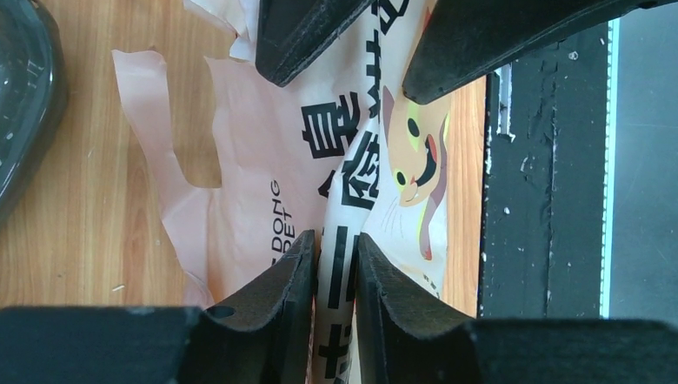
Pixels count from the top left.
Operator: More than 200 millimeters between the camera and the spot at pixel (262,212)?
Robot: Nope.
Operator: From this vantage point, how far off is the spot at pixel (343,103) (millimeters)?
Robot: The camera is 120 millimeters from the spot at pixel (343,103).
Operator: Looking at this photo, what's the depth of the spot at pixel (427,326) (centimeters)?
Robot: Depth: 6.5 centimeters.
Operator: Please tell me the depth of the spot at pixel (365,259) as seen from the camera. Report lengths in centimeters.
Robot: Somewhere near 11.2 centimeters.
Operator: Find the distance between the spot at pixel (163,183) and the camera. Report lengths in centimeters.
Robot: It's roughly 26.1 centimeters from the lens.
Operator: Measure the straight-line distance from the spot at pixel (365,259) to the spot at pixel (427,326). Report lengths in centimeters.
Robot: ~4.8 centimeters
